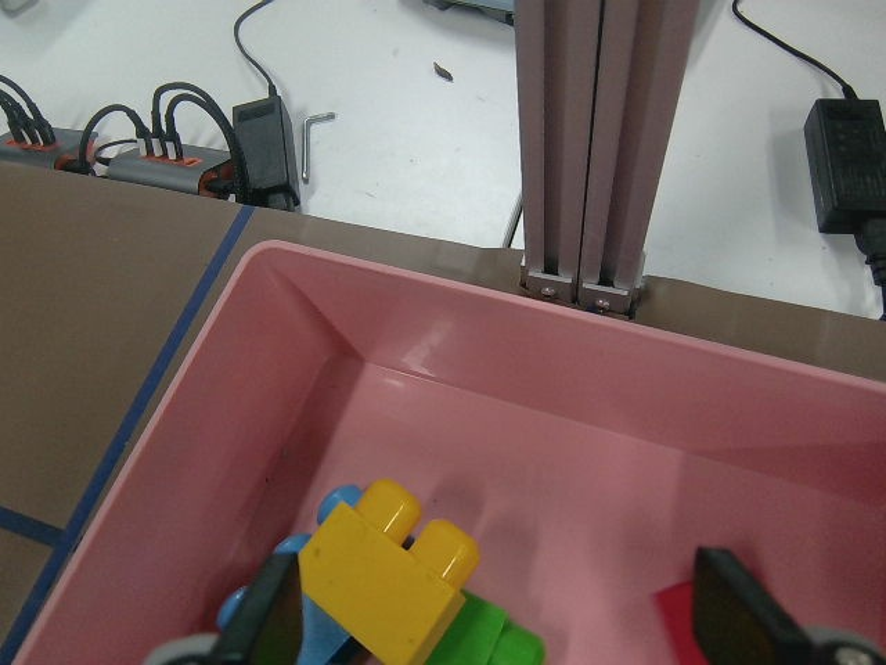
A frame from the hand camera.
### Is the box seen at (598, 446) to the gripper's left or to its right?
Right.

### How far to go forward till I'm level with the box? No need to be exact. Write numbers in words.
Seven inches.

